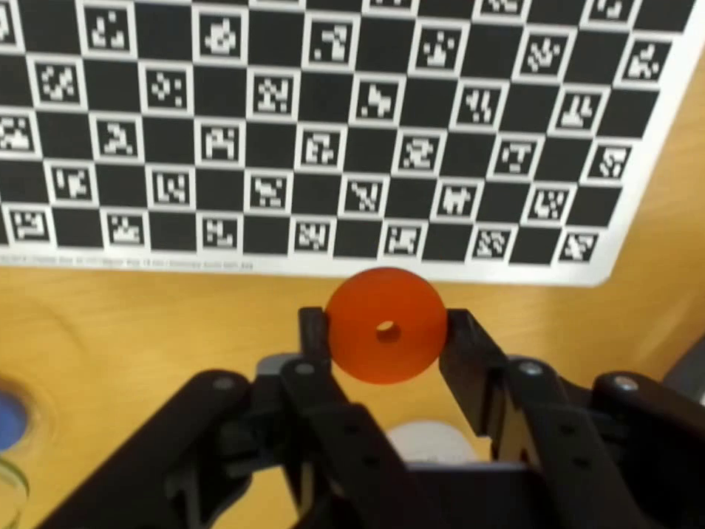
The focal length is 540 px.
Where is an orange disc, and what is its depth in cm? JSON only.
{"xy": [385, 311], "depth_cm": 15.7}
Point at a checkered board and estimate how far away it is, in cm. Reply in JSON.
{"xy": [300, 137], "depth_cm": 21.4}
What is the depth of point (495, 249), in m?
0.242
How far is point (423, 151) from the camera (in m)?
0.218
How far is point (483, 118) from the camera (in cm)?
21.3
